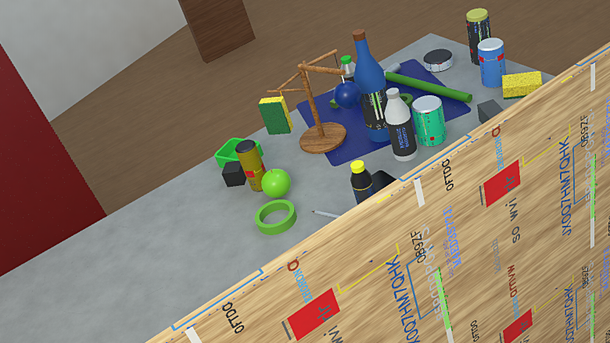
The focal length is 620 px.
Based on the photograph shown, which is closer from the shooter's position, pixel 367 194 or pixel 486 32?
pixel 367 194

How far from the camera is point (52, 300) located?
1492 millimetres

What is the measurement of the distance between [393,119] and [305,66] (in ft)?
0.871

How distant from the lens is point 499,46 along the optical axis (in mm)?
1617

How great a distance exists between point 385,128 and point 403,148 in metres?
0.110

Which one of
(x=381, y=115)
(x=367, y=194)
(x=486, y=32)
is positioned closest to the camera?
(x=367, y=194)

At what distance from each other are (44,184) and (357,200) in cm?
104.2

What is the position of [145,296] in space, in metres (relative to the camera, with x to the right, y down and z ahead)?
(-0.359, 0.281, 1.414)

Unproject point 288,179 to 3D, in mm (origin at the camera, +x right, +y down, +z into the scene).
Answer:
(-41, 19, 1540)

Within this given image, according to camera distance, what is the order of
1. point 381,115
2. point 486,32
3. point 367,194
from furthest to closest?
point 486,32, point 381,115, point 367,194

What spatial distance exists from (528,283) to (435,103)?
1.913 feet

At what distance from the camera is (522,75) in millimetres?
1631

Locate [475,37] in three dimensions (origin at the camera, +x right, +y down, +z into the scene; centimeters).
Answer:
(48.0, -37.8, 174.1)

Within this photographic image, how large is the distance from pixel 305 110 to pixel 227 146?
0.264m

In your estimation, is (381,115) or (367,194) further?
(381,115)

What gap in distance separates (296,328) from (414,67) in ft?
4.127

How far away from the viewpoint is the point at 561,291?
112.1cm

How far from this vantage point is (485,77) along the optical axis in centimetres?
167.9

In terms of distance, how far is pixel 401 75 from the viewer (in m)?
1.825

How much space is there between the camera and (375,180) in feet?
4.929

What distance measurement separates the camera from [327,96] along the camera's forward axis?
189.5 centimetres

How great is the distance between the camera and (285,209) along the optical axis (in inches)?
59.66
